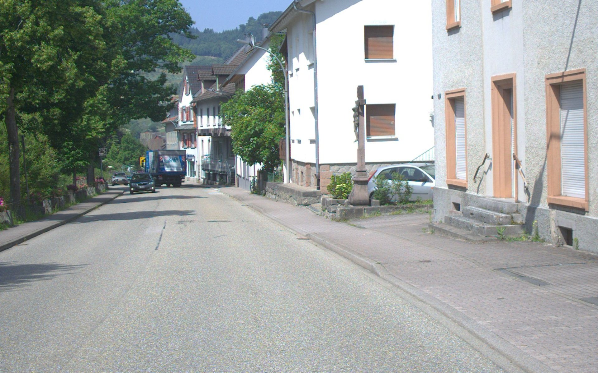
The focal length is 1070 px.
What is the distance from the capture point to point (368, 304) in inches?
488

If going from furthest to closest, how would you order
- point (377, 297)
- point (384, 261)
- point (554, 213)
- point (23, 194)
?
1. point (23, 194)
2. point (554, 213)
3. point (384, 261)
4. point (377, 297)

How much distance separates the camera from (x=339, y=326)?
34.7 ft

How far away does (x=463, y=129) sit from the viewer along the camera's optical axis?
83.5 feet

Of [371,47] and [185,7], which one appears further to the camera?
[185,7]

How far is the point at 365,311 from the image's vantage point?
463 inches

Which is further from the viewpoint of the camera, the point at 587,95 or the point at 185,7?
the point at 185,7

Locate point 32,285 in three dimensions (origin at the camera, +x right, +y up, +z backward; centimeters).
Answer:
(-378, -146, -1525)

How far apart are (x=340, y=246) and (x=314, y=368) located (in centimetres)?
1306

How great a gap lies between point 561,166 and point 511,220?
1911mm

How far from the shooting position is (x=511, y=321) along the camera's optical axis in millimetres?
10469

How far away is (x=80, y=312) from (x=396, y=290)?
168 inches

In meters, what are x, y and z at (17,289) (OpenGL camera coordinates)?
(-3.94, -1.49, -15.02)

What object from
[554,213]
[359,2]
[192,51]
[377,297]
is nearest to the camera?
[377,297]

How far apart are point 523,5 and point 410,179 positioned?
469 inches

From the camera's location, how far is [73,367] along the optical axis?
840cm

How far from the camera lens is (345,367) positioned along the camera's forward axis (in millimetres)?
8466

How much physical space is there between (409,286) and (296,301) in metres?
2.15

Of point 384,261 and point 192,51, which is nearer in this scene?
point 384,261

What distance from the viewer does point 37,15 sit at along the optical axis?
34.3m

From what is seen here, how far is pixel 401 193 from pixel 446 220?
17.4 feet

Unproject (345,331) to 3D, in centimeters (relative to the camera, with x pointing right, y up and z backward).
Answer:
(47, -143, -1030)

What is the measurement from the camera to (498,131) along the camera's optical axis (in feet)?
73.5
